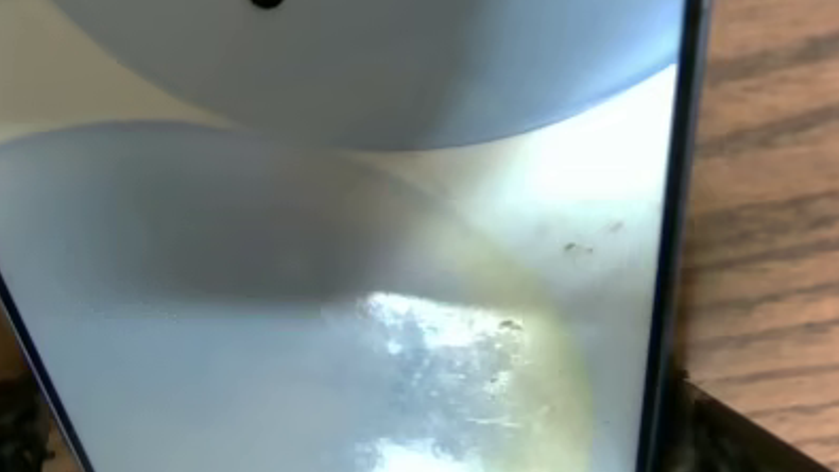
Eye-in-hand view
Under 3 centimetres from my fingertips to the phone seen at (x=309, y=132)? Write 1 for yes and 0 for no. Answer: 0
